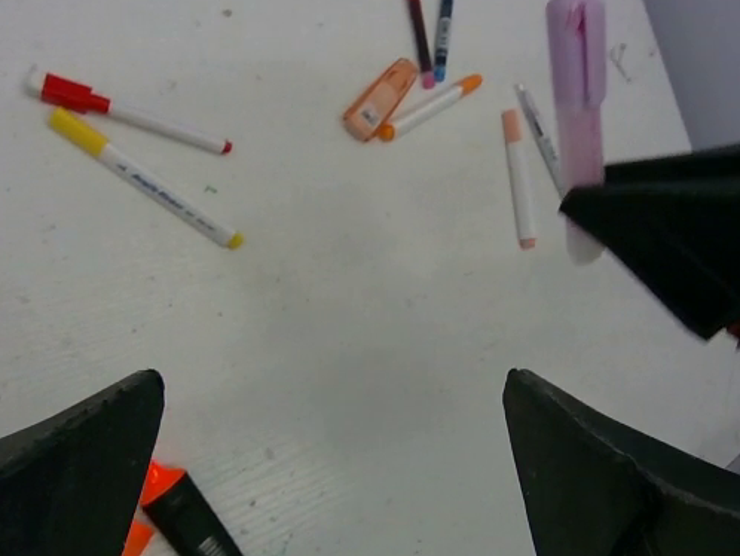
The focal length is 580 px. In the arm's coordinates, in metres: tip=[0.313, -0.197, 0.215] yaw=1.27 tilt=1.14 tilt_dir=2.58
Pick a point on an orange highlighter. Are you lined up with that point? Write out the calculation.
Orange highlighter: at (176, 506)
Where the gripper would land if lowered straight down: (168, 396)
Error right in the picture ≈ 0.006 m
Error up in the picture ≈ -0.056 m
Picture right, in the arm's axes = (cos(yaw), sin(yaw)) = (cos(1.27), sin(1.27)) = (0.296, 0.955)
Picture up, in the arm's axes = (-sin(yaw), cos(yaw)) = (-0.955, 0.296)
Move = error right × picture right + error up × picture up = 0.006 × (0.296, 0.955) + (-0.056) × (-0.955, 0.296) = (0.055, -0.011) m
Target = tip + move = (0.313, -0.197) + (0.055, -0.011) = (0.368, -0.208) m
Distance to move = √(0.055² + (-0.011)²) = 0.056 m
Lined up (within 0.02 m)? 0.056 ≥ 0.02, so no
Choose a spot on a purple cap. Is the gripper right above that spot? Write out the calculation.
Purple cap: at (575, 11)
Where the gripper would land if lowered straight down: (168, 396)
Error right in the picture ≈ 0.088 m
Error up in the picture ≈ 0.134 m
Picture right, in the arm's axes = (cos(yaw), sin(yaw)) = (cos(1.27), sin(1.27)) = (0.296, 0.955)
Picture up, in the arm's axes = (-sin(yaw), cos(yaw)) = (-0.955, 0.296)
Move = error right × picture right + error up × picture up = 0.088 × (0.296, 0.955) + 0.134 × (-0.955, 0.296) = (-0.102, 0.124) m
Target = tip + move = (0.313, -0.197) + (-0.102, 0.124) = (0.211, -0.073) m
Distance to move = √((-0.102)² + 0.124²) = 0.161 m
Lined up (within 0.02 m)? 0.161 ≥ 0.02, so no
